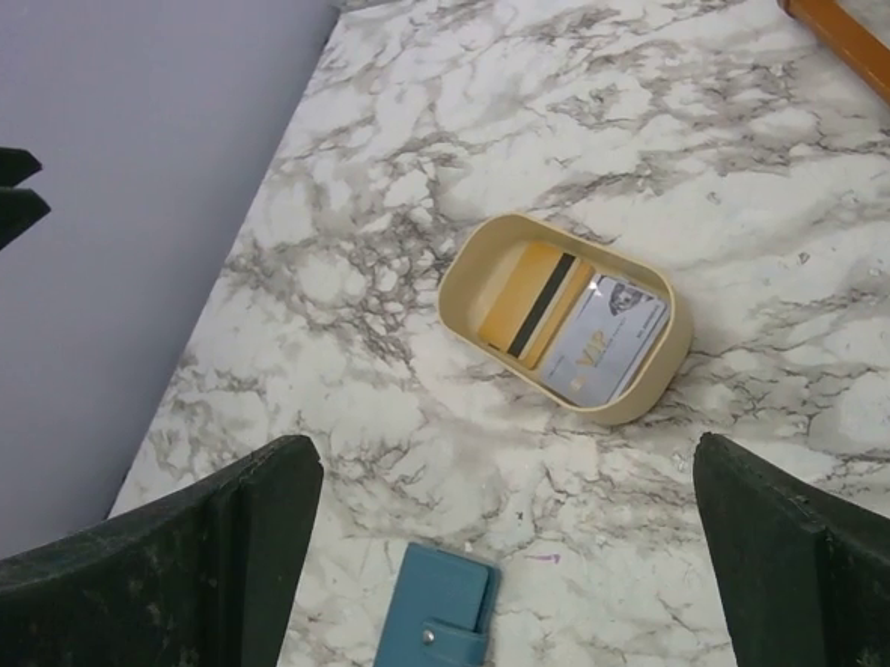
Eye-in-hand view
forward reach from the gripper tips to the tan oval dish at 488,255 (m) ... 0.308
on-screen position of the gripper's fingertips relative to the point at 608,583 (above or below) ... above
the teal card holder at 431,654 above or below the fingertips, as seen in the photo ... below
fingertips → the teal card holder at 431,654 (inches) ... 12.8
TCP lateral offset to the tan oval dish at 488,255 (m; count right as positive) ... -0.023
